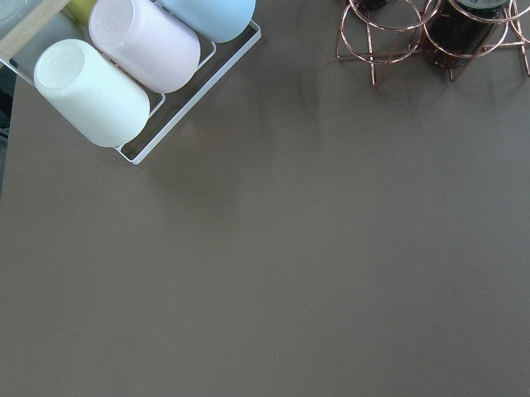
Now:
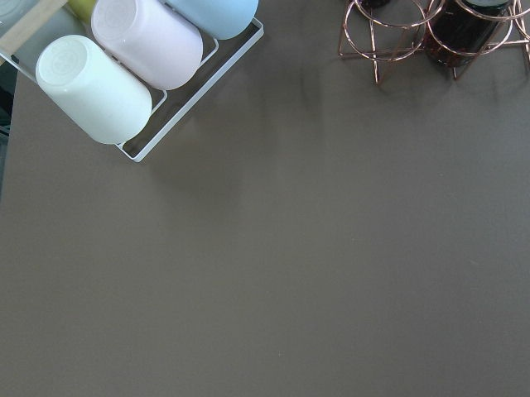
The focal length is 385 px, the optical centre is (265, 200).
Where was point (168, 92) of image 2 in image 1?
[166, 95]
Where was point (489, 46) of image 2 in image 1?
[485, 48]
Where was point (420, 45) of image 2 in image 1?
[416, 47]
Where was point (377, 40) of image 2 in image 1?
[373, 43]
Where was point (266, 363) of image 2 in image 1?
[264, 364]
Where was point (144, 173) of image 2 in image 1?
[143, 175]
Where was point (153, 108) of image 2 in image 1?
[152, 111]
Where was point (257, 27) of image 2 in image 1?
[254, 30]
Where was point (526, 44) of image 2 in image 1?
[522, 45]
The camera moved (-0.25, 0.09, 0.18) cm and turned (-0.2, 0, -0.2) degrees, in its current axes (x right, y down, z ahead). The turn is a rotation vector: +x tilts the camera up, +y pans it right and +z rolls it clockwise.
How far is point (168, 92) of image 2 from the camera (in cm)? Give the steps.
Same point in image 1: (166, 95)
Lens distortion: small
Without the rotation = (166, 95) rotated by (0.2, 0, 0.2) degrees = (166, 93)
Shift in x = 166 - 168 = -2 px, too small to triangulate
Estimated depth ≈ 47.4 cm
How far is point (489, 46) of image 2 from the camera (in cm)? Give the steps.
Same point in image 1: (485, 48)
Lens distortion: small
Without the rotation = (485, 48) rotated by (0.2, 0, 0.2) degrees = (486, 47)
Shift in x = 486 - 489 = -3 px, too small to triangulate
Estimated depth ≈ 45.1 cm
